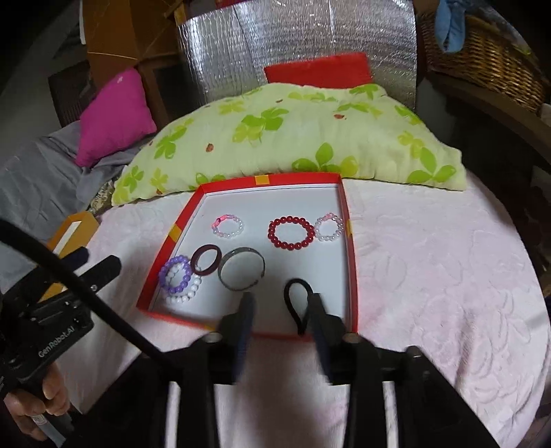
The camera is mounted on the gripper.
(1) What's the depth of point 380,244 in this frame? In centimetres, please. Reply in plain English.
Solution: It's roughly 27.0 cm from the lens.
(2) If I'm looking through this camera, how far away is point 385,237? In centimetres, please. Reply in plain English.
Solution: About 27.7 cm.
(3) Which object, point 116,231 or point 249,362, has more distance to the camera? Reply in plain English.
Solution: It's point 116,231.
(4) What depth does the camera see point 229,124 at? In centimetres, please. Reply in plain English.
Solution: About 38.4 cm.
